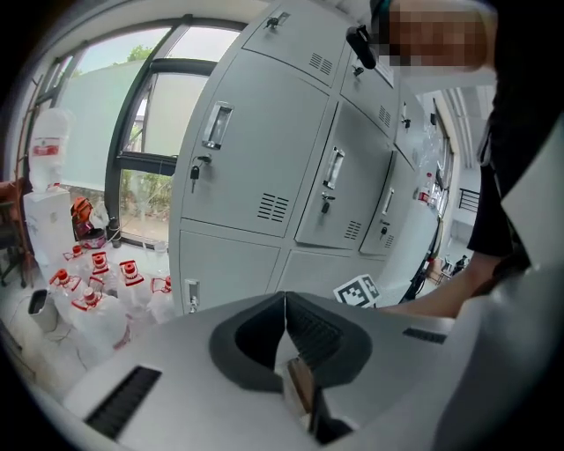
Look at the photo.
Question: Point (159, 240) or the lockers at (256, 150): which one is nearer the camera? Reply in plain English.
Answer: Between point (159, 240) and the lockers at (256, 150), the lens is nearest to the lockers at (256, 150).

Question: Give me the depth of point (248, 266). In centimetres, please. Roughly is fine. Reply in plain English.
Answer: The camera is separated from point (248, 266) by 36 centimetres.

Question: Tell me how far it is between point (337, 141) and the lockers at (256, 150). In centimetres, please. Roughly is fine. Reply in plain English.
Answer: The segment joining point (337, 141) and the lockers at (256, 150) has a length of 22 centimetres.

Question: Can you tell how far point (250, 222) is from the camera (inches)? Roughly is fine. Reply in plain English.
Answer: In camera coordinates, point (250, 222) has a depth of 13 inches.

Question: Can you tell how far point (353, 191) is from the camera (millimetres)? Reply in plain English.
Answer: The camera is separated from point (353, 191) by 377 millimetres.

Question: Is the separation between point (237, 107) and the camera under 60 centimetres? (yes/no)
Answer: Yes.

